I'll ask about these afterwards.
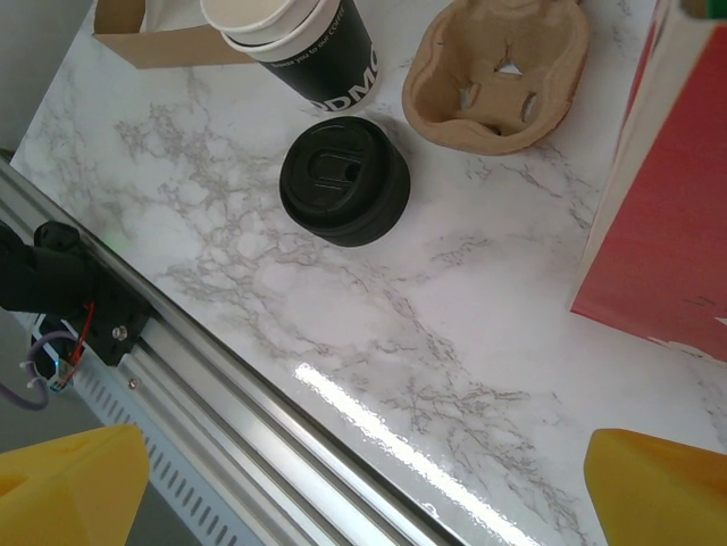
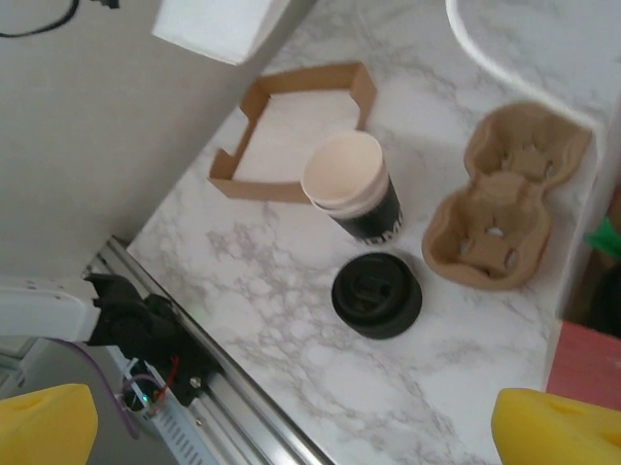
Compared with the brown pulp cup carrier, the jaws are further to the left in the image.
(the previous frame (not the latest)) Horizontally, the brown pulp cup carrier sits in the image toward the right.
